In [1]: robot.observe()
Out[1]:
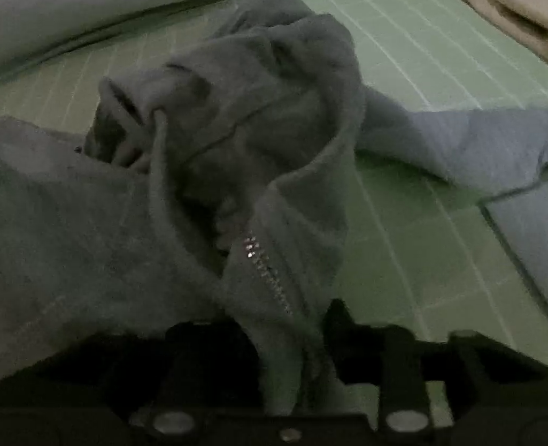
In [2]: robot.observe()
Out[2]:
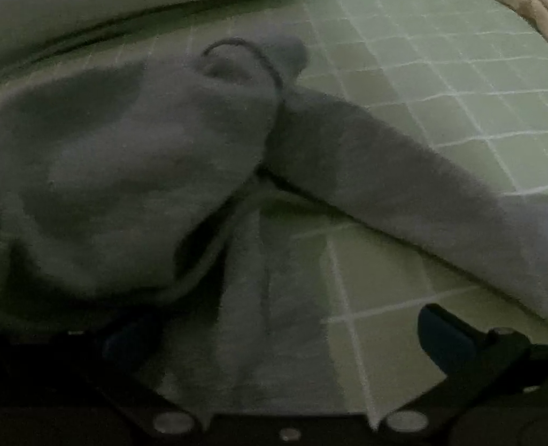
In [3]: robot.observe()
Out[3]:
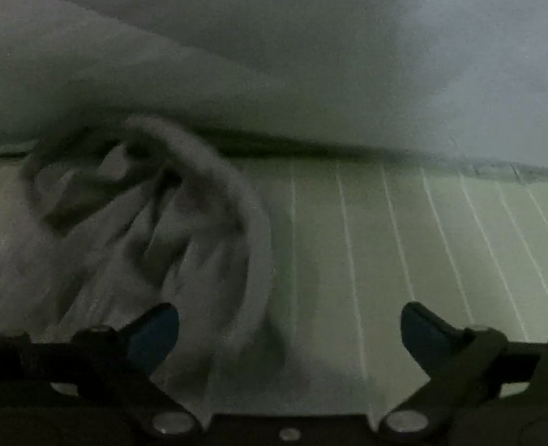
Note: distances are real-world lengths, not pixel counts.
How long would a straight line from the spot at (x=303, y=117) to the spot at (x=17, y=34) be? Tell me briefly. They're about 22.7 cm apart.
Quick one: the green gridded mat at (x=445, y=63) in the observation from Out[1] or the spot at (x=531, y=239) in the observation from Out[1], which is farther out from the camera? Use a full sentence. The green gridded mat at (x=445, y=63) in the observation from Out[1] sits farther back.
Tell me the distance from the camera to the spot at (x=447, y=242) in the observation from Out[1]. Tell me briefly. Roughly 19.7 cm.
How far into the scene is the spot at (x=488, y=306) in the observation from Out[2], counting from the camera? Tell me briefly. About 15.9 cm from the camera.
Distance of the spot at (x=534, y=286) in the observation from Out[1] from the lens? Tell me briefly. 17.1 cm from the camera.
